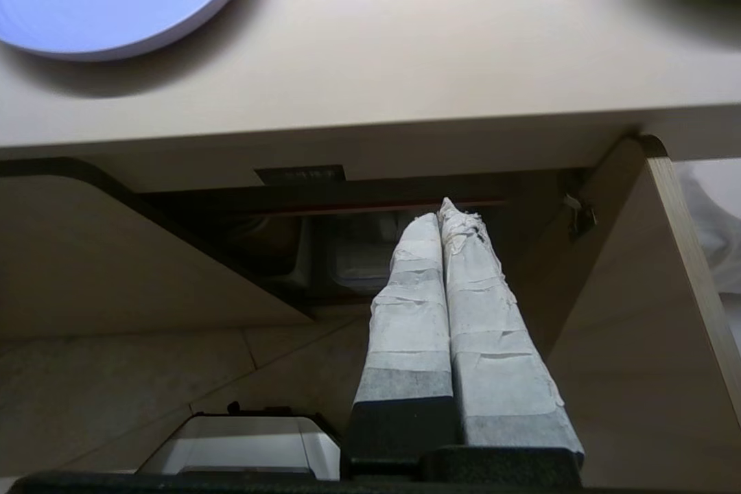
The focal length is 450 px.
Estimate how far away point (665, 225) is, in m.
0.288
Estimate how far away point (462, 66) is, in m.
0.270
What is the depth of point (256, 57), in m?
0.273
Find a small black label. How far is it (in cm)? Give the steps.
Position in the image: (297, 175)
Edge pixels: (260, 178), (344, 173)
Size in pixels = sqrt((344 - 260)^2 + (178 - 173)^2) = 84 px
True size: about 6.6 cm
Distance = focal length * true size / size in pixels = 450 * 6.6 / 84 = 35.4 cm
